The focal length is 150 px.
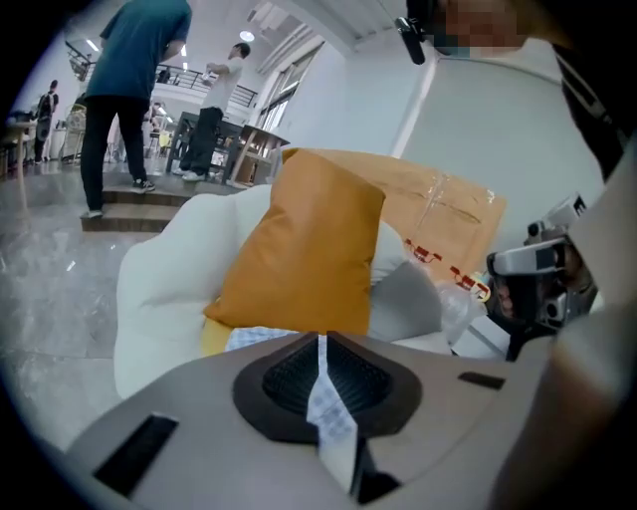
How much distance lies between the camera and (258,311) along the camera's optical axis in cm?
25.8

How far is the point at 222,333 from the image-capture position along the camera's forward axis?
244mm

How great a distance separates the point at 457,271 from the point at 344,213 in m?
0.612

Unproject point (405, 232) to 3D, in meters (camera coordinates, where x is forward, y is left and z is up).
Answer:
(0.887, -0.545, 0.147)

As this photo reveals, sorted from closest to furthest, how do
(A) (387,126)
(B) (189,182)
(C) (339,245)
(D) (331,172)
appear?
(C) (339,245) → (D) (331,172) → (A) (387,126) → (B) (189,182)

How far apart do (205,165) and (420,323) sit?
209.7cm

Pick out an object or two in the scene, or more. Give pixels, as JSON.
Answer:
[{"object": "cloth", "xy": [262, 339]}]

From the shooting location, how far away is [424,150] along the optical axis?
0.910 meters

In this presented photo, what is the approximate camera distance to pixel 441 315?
0.391 m

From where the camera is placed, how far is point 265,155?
238.1 centimetres

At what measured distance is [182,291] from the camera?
0.256 meters

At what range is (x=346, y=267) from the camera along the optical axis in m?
0.318

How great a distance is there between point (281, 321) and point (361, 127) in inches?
64.46

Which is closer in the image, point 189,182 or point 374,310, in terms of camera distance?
point 374,310

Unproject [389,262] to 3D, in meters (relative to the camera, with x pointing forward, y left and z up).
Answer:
(0.492, -0.238, -0.024)

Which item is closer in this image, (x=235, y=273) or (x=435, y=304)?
(x=235, y=273)

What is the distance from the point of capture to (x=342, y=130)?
127.1cm

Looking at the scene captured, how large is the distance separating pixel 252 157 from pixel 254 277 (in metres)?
1.919
